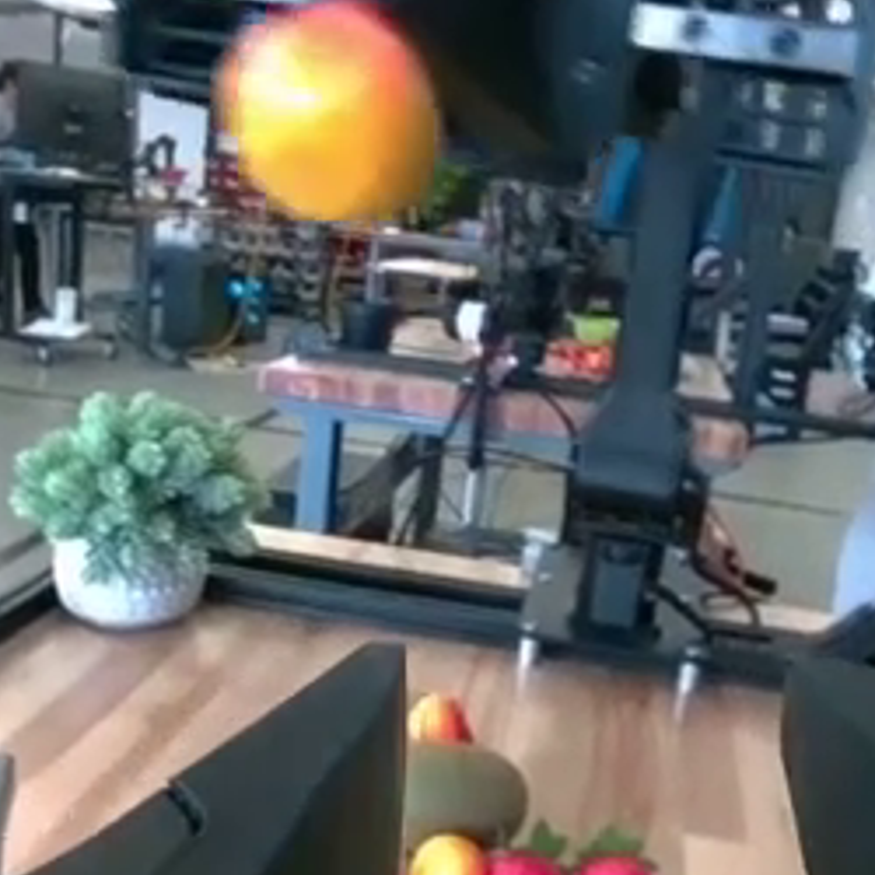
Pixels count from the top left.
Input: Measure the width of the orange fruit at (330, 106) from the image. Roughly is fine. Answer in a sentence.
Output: The orange fruit at (330, 106) is roughly 3 cm across.
